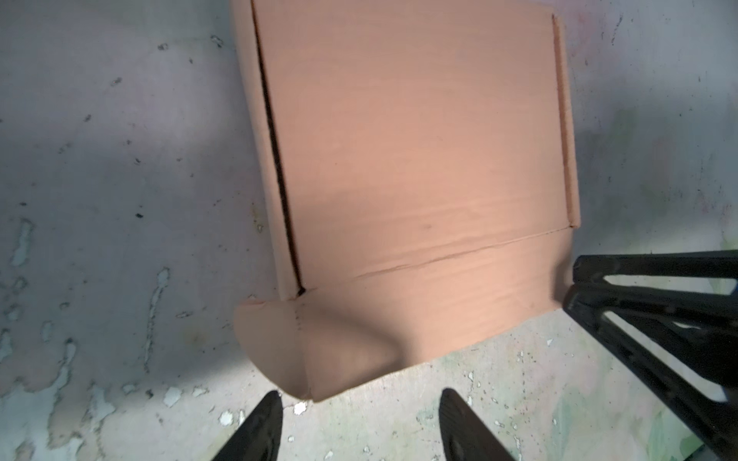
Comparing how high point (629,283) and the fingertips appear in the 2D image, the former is higher.
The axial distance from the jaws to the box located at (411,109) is 2in.
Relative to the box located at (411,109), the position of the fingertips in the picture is lower.
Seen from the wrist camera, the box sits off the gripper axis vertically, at 3in up.
